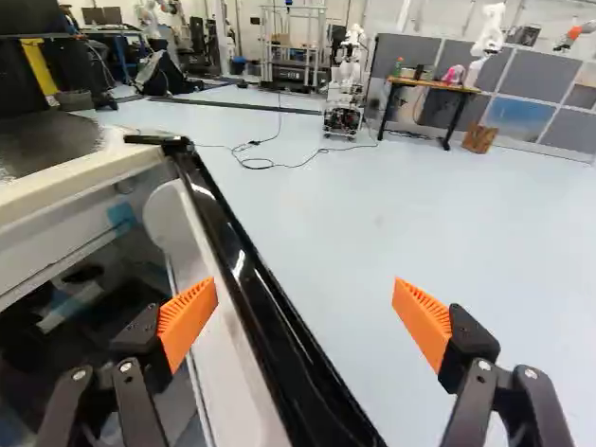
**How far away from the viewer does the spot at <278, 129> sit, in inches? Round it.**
Roughly 133 inches from the viewpoint.

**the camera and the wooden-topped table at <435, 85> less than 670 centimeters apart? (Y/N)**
Y

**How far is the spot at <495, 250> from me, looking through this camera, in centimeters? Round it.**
The camera is 145 centimeters from the spot at <495, 250>.

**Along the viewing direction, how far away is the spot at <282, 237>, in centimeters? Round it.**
Roughly 142 centimeters from the viewpoint.

